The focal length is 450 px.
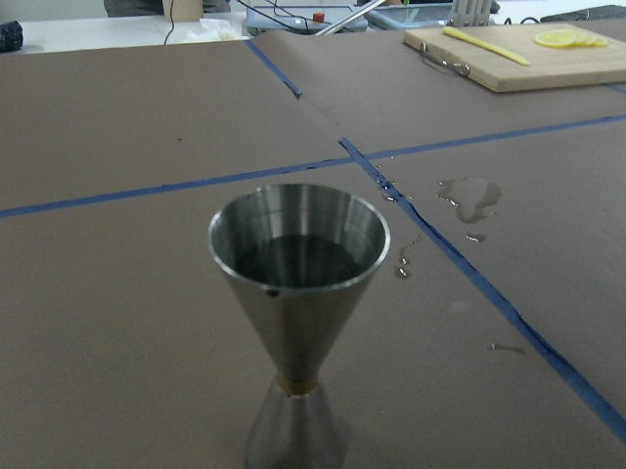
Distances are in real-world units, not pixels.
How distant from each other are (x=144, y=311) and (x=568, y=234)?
28.7 centimetres

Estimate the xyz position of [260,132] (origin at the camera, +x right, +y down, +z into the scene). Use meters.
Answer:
(-0.051, -0.101, 0.438)

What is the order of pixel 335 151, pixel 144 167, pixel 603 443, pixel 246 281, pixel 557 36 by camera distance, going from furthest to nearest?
pixel 557 36, pixel 335 151, pixel 144 167, pixel 603 443, pixel 246 281

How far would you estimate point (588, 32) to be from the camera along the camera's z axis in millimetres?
744

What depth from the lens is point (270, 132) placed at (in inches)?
17.27

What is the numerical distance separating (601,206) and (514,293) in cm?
14.4

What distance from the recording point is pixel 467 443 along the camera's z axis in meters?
0.20

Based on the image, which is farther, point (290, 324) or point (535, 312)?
point (535, 312)

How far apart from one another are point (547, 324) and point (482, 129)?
0.27 meters

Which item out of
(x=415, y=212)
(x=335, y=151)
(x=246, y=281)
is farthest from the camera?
(x=335, y=151)

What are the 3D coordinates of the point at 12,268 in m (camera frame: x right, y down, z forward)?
(-0.183, 0.019, 0.276)

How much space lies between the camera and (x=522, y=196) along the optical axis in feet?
1.19

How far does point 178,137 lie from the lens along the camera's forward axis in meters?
0.42

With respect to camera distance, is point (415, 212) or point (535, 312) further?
point (415, 212)

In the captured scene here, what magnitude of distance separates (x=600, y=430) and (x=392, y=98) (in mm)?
401

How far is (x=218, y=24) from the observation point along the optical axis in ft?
3.75

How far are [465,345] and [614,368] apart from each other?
0.247 ft

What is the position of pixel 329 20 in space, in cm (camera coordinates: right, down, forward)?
(3.8, -52.5, 109.9)

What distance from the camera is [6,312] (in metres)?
0.25

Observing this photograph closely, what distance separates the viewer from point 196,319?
0.816 feet

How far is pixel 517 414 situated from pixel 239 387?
0.13m

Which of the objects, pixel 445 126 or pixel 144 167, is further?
pixel 445 126

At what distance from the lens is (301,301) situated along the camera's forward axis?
0.356ft
